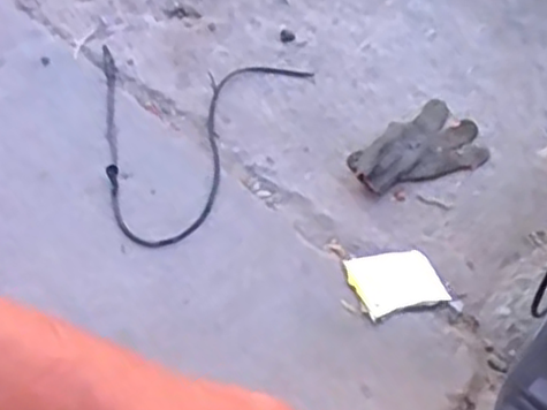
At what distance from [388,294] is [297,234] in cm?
11.9

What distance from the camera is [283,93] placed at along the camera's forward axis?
1.00m

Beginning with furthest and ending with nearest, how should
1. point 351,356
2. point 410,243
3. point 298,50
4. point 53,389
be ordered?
point 298,50 > point 410,243 > point 351,356 > point 53,389

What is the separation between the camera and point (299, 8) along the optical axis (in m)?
1.08

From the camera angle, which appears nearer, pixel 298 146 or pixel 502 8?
pixel 298 146

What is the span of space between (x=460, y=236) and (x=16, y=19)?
594 millimetres

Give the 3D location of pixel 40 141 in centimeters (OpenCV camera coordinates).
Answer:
(-26.4, -7.3, 92.3)

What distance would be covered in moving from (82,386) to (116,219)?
1.907 feet

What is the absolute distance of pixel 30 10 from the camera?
1.00 m

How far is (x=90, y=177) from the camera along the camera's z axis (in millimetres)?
894

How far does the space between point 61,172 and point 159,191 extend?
11.0 cm

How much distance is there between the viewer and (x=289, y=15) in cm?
107.4

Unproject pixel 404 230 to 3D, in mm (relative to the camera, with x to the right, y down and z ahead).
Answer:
(149, 29, 914)

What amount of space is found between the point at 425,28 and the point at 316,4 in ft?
0.50

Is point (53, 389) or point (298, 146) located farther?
point (298, 146)

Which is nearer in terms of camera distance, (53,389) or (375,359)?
(53,389)

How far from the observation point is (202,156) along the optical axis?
932 millimetres

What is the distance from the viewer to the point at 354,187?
3.055 feet

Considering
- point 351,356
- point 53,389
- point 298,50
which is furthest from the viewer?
point 298,50

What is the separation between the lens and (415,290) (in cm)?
86.7

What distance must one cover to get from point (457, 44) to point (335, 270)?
15.88 inches

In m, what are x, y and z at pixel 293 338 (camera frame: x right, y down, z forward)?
(0.020, 0.135, 0.815)

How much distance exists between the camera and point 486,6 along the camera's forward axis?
1133 mm
